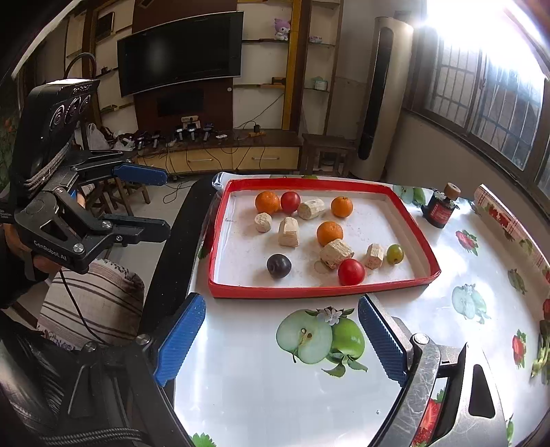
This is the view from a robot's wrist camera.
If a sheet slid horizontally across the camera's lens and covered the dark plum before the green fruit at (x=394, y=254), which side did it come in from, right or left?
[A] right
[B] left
[B] left
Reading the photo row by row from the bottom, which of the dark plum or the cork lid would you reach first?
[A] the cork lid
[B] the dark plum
[B] the dark plum
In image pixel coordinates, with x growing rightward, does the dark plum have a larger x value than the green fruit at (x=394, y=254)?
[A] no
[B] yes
[A] no
